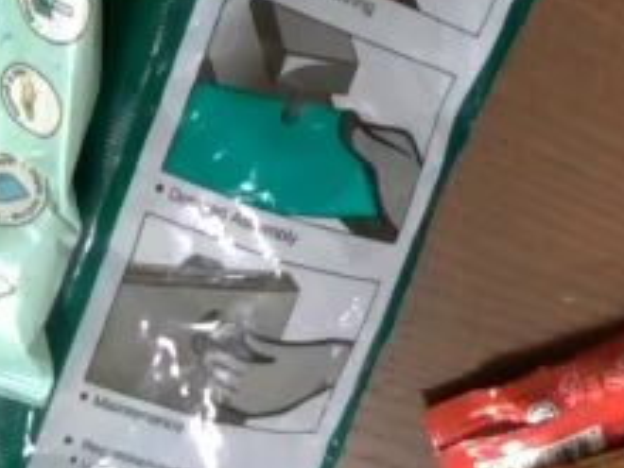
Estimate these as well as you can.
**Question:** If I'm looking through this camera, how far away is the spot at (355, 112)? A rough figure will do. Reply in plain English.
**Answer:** Relative to the camera, the spot at (355, 112) sits at a depth of 19 cm.

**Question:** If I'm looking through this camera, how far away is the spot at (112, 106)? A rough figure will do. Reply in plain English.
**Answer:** Relative to the camera, the spot at (112, 106) sits at a depth of 19 cm.

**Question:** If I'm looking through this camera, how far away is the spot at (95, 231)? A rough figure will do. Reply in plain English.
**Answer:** Relative to the camera, the spot at (95, 231) sits at a depth of 19 cm.

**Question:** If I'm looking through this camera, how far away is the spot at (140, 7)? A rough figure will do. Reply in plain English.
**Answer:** Relative to the camera, the spot at (140, 7) sits at a depth of 18 cm.

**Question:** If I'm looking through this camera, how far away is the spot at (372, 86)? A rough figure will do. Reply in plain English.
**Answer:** Relative to the camera, the spot at (372, 86) sits at a depth of 18 cm.

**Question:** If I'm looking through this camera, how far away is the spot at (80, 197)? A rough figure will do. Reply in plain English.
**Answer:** Relative to the camera, the spot at (80, 197) sits at a depth of 19 cm.

